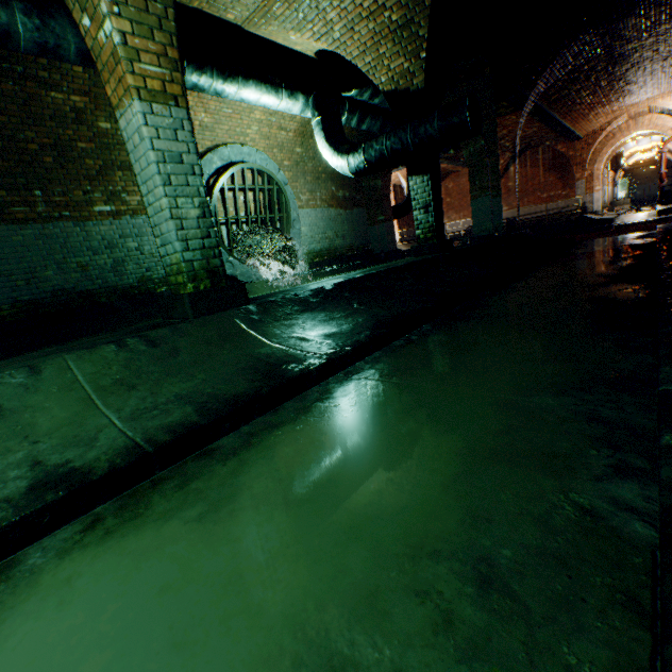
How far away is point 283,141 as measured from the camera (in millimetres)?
9369

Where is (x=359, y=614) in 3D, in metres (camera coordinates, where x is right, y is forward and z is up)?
(0.06, 0.79, -0.65)

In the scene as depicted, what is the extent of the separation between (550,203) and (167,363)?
25.5m

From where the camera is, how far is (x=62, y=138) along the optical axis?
6.06 m

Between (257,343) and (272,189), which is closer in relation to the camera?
(257,343)

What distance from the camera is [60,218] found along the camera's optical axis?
6.28 meters

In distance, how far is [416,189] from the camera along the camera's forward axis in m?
6.56

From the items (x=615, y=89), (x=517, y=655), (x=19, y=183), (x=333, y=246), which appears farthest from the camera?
(x=615, y=89)

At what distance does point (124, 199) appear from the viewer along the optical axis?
277 inches

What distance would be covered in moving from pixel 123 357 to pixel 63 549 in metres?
1.46

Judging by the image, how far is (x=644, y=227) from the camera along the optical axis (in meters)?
17.5

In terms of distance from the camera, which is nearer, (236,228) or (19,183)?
(19,183)

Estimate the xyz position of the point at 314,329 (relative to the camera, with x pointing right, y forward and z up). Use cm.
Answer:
(-20, 313, 6)

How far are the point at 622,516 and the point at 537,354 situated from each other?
133 centimetres

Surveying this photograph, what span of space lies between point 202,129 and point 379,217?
6.90 metres

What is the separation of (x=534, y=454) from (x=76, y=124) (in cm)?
841

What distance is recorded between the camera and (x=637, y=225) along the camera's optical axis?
17.7 meters

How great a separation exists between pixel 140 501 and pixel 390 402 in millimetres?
1214

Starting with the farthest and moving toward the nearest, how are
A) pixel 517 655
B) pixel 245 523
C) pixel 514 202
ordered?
pixel 514 202
pixel 245 523
pixel 517 655

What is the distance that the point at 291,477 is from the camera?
1.34 meters

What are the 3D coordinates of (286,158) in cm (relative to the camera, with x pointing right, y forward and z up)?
(-142, 975, 508)

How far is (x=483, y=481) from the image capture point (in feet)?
3.74
